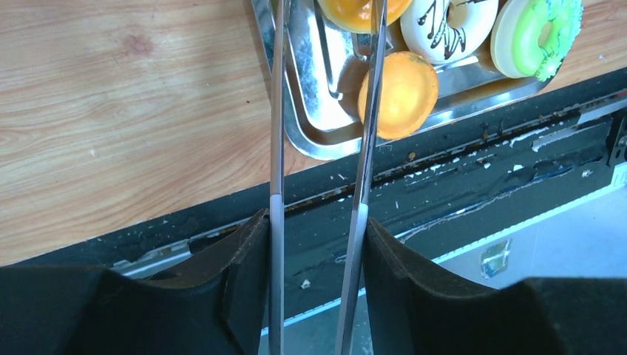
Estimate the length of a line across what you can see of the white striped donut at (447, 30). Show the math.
True size: about 6.2 cm
Edges: (402, 32), (489, 32)
Size in pixels = 489 - 402 = 87 px
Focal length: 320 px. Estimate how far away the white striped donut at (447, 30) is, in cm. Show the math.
Distance from the camera = focal length * true size / size in pixels = 320 * 6.2 / 87 = 22.8 cm
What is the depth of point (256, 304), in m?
0.105
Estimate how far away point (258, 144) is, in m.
0.240
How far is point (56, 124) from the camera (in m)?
0.193
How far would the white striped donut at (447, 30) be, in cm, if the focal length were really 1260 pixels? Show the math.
Distance from the camera = focal length * true size / size in pixels = 1260 * 6.2 / 87 = 89.8 cm
